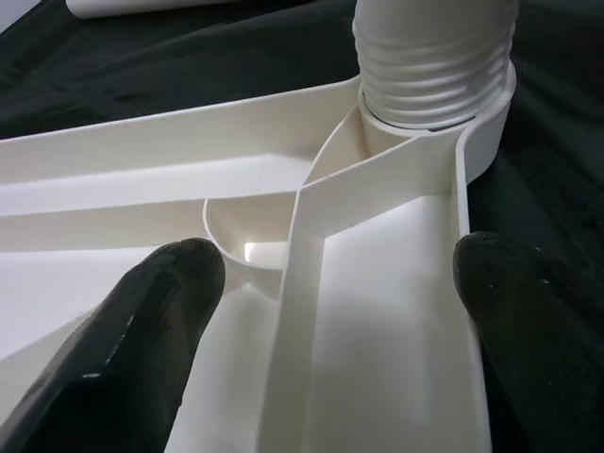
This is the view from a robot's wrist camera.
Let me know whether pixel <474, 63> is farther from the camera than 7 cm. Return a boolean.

true

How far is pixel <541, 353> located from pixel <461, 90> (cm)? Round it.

9

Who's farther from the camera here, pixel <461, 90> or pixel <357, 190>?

pixel <357, 190>

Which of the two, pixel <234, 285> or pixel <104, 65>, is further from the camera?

pixel <104, 65>

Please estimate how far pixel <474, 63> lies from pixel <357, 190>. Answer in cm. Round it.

6

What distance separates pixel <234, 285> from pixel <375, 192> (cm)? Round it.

8

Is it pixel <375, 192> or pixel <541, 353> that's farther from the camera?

pixel <375, 192>

